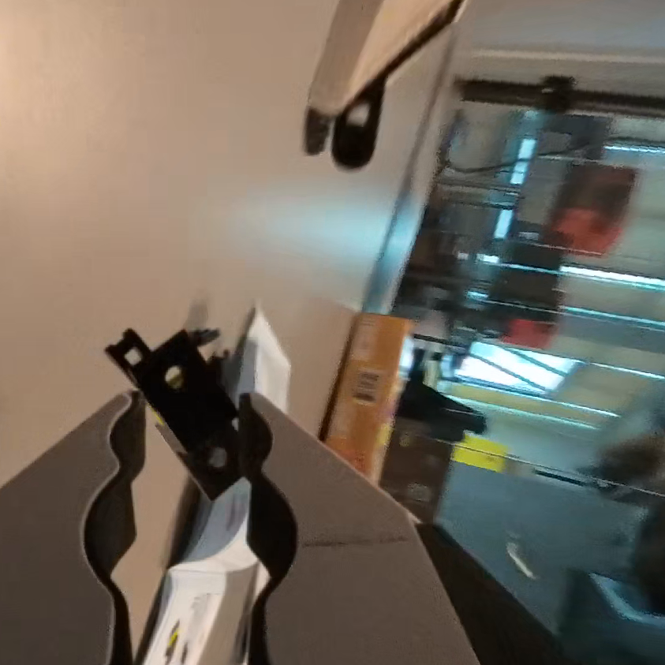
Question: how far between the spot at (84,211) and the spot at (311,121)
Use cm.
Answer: 18.6 cm

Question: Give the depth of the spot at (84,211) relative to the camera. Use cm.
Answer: 16.3 cm

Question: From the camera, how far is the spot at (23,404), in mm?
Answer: 148 mm

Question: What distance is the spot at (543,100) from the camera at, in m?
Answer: 0.932 m

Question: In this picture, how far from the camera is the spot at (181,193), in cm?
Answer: 21.6 cm

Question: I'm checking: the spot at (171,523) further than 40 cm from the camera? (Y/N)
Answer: N

